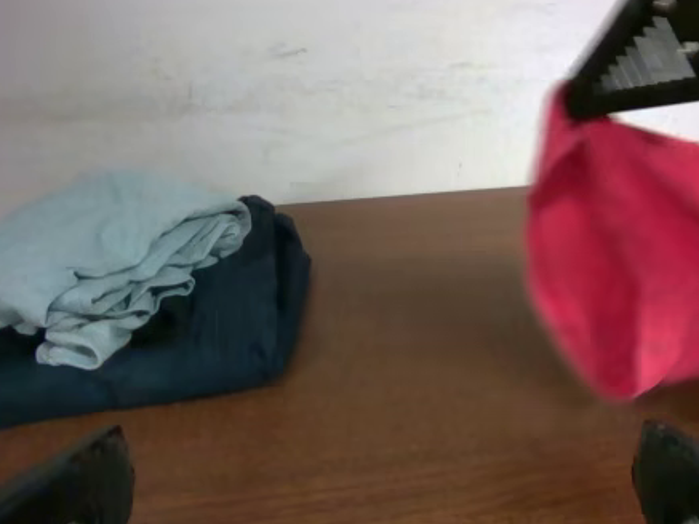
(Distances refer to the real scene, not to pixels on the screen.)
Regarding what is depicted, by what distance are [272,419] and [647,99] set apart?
10.65 inches

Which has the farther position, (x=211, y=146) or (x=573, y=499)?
(x=211, y=146)

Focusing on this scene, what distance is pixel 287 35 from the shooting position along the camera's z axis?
53.4 centimetres

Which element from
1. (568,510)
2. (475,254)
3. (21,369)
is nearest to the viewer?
(568,510)

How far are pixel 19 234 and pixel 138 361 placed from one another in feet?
0.447

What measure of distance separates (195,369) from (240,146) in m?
0.326

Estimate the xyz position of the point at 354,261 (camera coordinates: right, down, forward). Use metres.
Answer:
(0.006, -0.001, 0.496)

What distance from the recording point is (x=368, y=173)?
61.0cm

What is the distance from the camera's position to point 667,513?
0.080m

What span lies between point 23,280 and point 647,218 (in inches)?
13.65

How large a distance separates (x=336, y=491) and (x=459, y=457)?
2.82 inches

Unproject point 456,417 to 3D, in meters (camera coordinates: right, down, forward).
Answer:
(0.067, 0.097, 0.317)

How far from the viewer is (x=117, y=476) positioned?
9.2cm

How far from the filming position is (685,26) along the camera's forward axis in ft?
0.631

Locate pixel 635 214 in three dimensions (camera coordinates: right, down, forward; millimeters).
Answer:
(136, -22, 236)

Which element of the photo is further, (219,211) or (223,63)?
(223,63)

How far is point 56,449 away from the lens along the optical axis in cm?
32.5

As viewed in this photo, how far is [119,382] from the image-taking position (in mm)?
328

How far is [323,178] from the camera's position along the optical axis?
24.10 inches

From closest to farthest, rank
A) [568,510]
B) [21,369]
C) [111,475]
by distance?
1. [111,475]
2. [568,510]
3. [21,369]

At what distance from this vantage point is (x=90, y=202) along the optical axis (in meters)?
0.429

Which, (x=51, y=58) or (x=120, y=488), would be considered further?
(x=51, y=58)

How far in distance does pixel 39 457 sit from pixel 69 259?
121mm
